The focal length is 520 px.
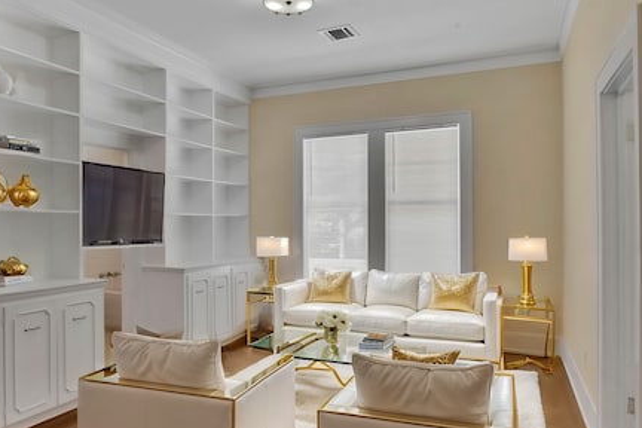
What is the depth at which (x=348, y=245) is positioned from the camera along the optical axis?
616cm

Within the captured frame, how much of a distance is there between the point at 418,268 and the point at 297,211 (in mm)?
1559

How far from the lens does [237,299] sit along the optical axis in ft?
19.3

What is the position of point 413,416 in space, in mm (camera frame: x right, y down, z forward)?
(344, 761, 1962)

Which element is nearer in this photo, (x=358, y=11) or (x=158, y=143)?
(x=358, y=11)

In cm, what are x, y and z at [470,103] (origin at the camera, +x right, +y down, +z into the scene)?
(157, -117, 576)

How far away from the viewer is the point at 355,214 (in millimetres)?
6126

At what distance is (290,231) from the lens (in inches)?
251

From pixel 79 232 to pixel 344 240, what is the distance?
3.14m

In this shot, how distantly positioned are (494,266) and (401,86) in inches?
87.1

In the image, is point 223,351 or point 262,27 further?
point 223,351

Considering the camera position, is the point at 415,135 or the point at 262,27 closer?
the point at 262,27

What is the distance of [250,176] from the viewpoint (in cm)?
660

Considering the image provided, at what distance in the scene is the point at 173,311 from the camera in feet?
16.3

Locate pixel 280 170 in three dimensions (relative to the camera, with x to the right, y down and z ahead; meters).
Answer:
(-0.52, -0.54, 6.46)

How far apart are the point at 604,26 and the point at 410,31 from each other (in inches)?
78.2

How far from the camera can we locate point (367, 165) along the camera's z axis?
6085mm

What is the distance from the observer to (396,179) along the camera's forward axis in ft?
19.6

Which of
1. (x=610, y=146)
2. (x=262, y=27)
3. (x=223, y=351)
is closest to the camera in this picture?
(x=610, y=146)

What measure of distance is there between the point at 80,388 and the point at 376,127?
14.8ft

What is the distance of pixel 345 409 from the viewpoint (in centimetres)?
203

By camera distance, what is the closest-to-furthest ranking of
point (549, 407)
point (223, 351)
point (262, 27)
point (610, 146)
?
1. point (610, 146)
2. point (549, 407)
3. point (262, 27)
4. point (223, 351)

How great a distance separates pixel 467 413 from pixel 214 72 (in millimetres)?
4848
